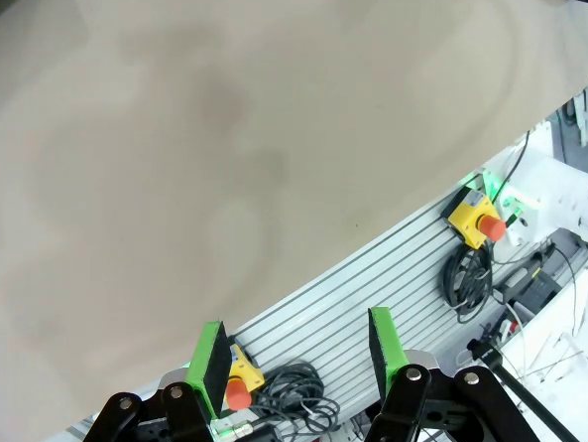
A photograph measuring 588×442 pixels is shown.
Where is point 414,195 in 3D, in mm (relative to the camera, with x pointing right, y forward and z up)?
(135, 385, 29)

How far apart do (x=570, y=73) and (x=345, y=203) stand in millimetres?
450

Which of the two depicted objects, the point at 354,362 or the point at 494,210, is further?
the point at 354,362

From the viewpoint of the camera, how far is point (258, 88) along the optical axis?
283 mm

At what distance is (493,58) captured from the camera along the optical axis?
353mm

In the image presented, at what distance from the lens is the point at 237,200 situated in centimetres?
31.5

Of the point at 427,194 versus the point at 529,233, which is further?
the point at 529,233

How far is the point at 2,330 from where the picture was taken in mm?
269

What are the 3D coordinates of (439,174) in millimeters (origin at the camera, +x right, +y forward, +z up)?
(167, 387, 54)

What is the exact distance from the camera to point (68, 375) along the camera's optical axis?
1.037 ft

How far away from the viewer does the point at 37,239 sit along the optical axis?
0.259 m

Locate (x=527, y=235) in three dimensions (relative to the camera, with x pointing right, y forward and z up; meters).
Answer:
(0.484, 0.640, -0.028)

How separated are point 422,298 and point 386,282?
11.4 centimetres

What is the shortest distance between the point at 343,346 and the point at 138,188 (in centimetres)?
50.0

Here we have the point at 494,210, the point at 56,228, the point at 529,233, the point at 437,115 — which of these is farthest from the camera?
the point at 529,233

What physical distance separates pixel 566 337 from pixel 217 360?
1.137 metres

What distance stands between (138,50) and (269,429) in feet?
2.197

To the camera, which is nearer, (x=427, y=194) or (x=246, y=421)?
(x=427, y=194)

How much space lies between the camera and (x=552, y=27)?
0.369m

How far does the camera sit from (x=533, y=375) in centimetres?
76.6

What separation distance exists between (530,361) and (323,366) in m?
0.630

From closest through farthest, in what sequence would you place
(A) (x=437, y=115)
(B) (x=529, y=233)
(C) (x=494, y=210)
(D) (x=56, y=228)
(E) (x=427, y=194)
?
1. (D) (x=56, y=228)
2. (A) (x=437, y=115)
3. (E) (x=427, y=194)
4. (C) (x=494, y=210)
5. (B) (x=529, y=233)

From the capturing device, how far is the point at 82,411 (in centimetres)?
33.9
